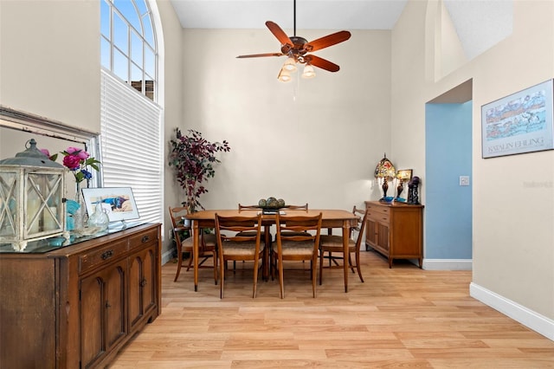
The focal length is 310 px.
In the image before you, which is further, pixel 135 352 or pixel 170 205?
pixel 170 205

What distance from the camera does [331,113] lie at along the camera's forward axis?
5273mm

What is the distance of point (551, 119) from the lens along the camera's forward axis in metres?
2.23

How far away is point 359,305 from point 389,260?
4.94 ft

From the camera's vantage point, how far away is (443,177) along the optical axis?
13.3ft

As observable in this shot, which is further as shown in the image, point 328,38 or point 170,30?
point 170,30

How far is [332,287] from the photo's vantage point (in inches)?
132

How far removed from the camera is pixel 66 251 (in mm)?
1456

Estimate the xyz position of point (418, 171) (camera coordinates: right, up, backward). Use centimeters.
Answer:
(193, 18, -426)

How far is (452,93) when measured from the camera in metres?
3.65

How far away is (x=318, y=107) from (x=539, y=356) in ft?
13.6

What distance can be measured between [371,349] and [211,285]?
189cm

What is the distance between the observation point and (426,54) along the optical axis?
4074 millimetres

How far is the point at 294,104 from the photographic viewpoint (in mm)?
5258

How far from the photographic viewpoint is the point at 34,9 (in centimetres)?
201

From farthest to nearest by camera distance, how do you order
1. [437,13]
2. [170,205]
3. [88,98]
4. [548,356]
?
[170,205], [437,13], [88,98], [548,356]

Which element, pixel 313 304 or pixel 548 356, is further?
pixel 313 304

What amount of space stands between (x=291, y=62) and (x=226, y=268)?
96.7 inches

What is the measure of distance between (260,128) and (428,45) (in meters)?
2.66

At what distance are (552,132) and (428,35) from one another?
7.91 feet

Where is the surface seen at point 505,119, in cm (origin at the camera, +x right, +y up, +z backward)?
(195, 55, -268)

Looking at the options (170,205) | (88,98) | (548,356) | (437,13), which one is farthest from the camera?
(170,205)

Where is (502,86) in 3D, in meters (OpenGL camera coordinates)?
(1.96, 0.85, -2.72)
